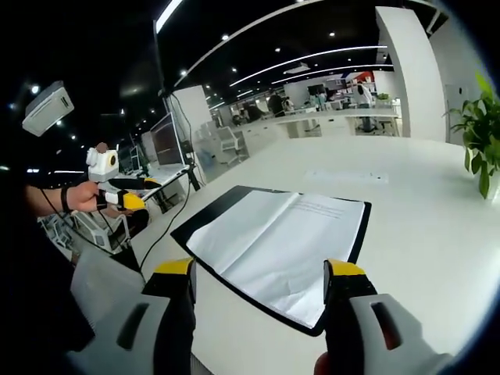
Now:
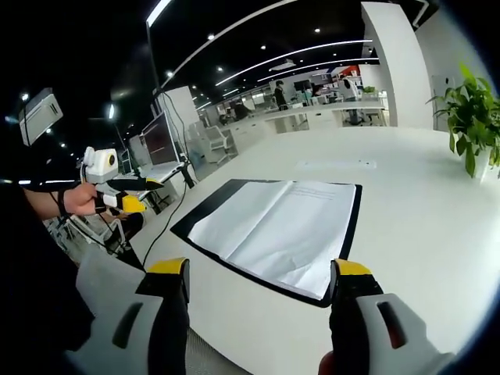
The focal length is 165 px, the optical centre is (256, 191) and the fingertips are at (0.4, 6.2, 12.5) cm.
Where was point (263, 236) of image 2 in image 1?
[262, 252]
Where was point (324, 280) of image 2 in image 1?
[317, 310]
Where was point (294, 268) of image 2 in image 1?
[289, 293]
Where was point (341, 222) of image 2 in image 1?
[345, 243]
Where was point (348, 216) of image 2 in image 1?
[353, 236]
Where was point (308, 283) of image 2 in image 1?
[300, 310]
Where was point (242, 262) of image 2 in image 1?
[237, 279]
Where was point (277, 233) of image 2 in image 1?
[277, 251]
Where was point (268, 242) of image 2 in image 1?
[266, 260]
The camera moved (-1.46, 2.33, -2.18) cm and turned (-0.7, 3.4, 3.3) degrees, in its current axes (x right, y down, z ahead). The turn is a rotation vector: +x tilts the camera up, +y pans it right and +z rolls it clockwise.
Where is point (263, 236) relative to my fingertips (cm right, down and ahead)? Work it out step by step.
Match in image 1: (262, 252)
Lens distortion: too large to triangulate
Depth by eye ≈ 32.2 cm
Right of the camera ≈ 1.5 cm
Down from the camera ≈ 9.1 cm
From the fingertips = (right, down, depth) − fingertips = (1.5, 9.1, 32.2) − (0.4, 6.2, 12.5) = (1.1, 2.9, 19.7) cm
Between the fingers? no
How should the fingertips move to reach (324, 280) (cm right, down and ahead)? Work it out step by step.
Match in image 1: (317, 310)
Lens distortion: too large to triangulate
Depth by eye ≈ 20.0 cm
Right of the camera ≈ 9.9 cm
Down from the camera ≈ 12.9 cm
From the fingertips = (right, down, depth) − fingertips = (9.9, 12.9, 20.0) − (0.4, 6.2, 12.5) = (9.5, 6.7, 7.5) cm
Between the fingers? no
